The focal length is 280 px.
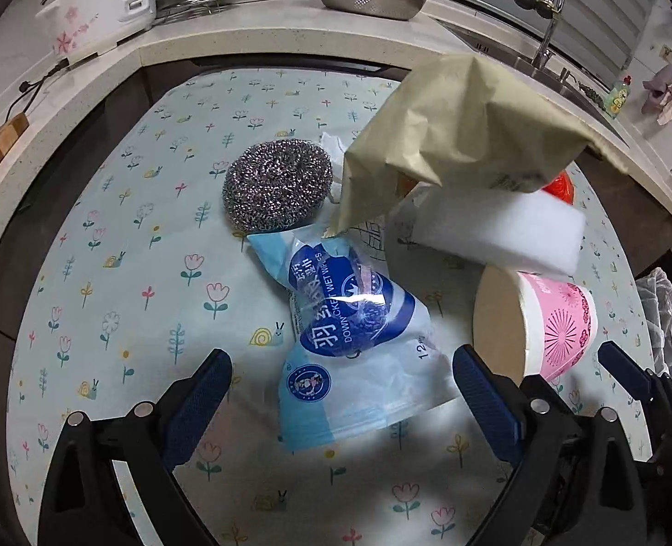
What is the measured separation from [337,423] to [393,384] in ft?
0.095

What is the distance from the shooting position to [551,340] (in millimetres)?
114

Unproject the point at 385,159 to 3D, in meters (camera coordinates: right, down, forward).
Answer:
(0.016, -0.038, 0.088)

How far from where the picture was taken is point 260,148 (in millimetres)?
179

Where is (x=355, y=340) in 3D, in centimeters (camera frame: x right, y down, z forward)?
(0.8, 2.7, 11.3)

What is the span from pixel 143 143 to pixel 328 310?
11.34 inches

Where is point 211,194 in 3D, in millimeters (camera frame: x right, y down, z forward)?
(-98, -61, 202)

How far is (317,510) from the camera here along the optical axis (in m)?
0.108

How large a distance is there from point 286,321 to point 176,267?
0.084 meters

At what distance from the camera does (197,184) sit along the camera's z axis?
20.7 cm

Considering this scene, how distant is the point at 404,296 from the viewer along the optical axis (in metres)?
0.119

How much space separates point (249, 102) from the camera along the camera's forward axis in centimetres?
27.7

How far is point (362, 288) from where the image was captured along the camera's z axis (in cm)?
11.6

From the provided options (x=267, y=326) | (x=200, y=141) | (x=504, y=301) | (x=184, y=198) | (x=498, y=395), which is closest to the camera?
(x=498, y=395)

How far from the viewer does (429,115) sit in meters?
0.081

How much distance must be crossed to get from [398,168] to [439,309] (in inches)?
4.40

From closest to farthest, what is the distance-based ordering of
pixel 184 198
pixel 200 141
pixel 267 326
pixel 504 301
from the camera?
1. pixel 504 301
2. pixel 267 326
3. pixel 184 198
4. pixel 200 141

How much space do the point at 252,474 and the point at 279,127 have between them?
0.285 m

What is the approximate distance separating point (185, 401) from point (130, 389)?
0.318 feet

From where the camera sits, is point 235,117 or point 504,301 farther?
point 235,117

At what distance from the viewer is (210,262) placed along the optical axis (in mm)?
173

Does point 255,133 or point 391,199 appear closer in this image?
point 391,199
